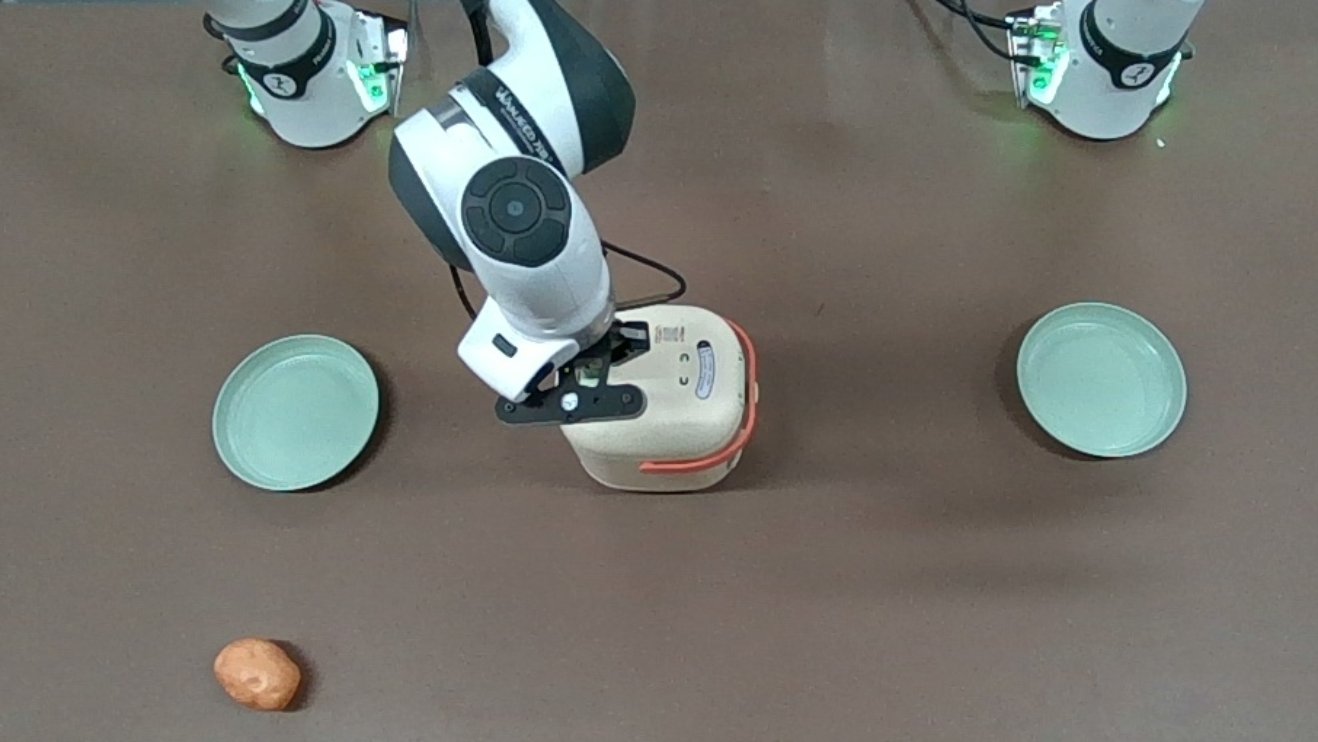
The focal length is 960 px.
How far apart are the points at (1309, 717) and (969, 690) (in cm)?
35.7
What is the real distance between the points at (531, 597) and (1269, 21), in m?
1.279
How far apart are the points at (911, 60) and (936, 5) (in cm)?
9.9
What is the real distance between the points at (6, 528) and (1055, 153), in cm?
137.9
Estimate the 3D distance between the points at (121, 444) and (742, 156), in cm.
84.9
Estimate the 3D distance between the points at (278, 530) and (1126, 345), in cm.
103.2
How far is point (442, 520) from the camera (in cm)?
111.5
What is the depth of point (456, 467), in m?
1.139
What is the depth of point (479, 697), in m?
1.044
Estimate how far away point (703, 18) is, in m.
1.350
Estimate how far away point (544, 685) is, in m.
1.047
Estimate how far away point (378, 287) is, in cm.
122.4
